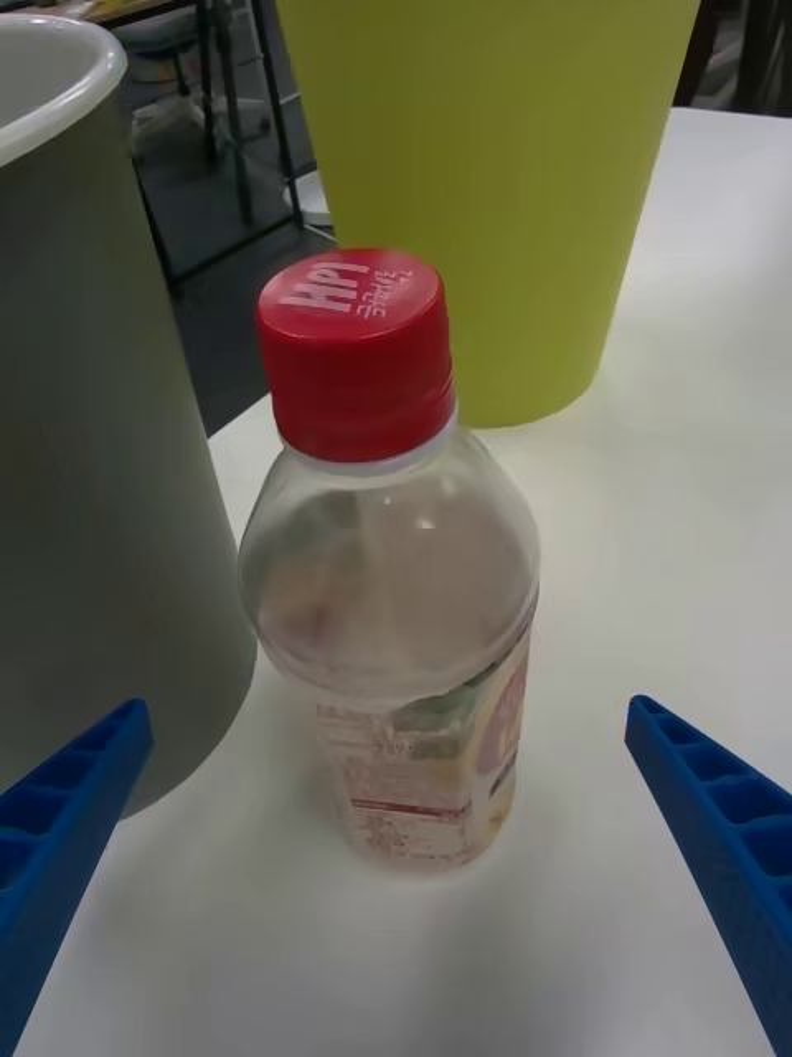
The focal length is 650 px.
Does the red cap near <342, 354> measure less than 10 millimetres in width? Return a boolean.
False
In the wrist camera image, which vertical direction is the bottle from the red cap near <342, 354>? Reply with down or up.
Down.
